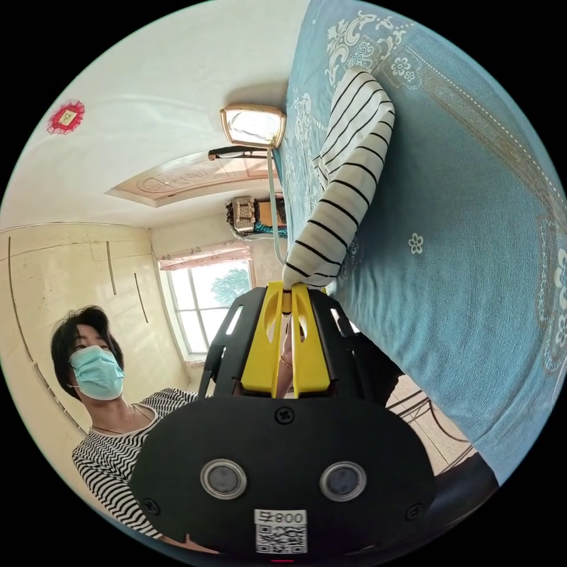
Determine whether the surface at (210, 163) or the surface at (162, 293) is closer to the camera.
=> surface at (210, 163)
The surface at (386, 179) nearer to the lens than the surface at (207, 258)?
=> Yes
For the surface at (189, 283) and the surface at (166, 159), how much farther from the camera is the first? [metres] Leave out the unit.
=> 2.86
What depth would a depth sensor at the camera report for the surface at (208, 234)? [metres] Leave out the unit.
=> 3.40
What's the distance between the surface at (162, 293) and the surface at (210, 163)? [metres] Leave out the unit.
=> 3.56
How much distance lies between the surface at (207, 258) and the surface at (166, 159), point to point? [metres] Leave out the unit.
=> 2.68
